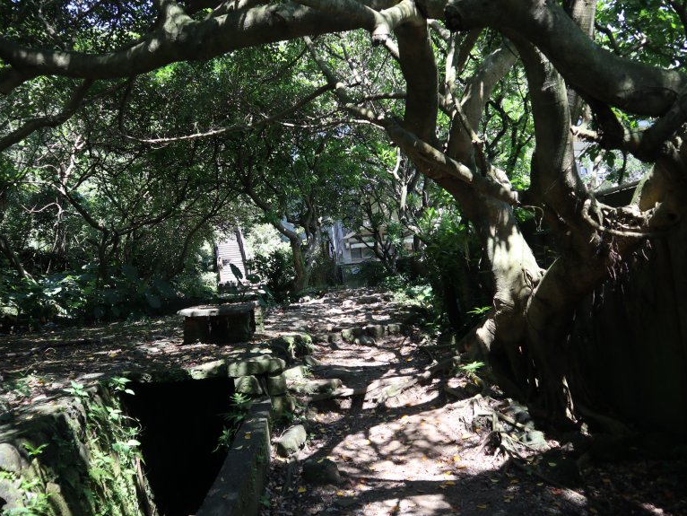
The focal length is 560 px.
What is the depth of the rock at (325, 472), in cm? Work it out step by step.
Edges: (300, 474), (343, 473)
True size ~ 37.0 cm
Apparent size = sqrt((343 - 300)**2 + (474 - 473)**2) = 43 px
Depth = focal length * true size / apparent size = 560 * 37.0 / 43 = 481.9 cm
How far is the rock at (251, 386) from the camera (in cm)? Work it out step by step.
Edges: (234, 386), (262, 386)
True size ~ 30.9 cm
Apparent size = 262 - 234 = 28 px
Depth = focal length * true size / apparent size = 560 * 30.9 / 28 = 618.0 cm
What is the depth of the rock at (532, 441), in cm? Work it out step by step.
Edges: (520, 440), (546, 440)
True size ~ 24.2 cm
Apparent size = 546 - 520 = 26 px
Depth = focal length * true size / apparent size = 560 * 24.2 / 26 = 521.2 cm
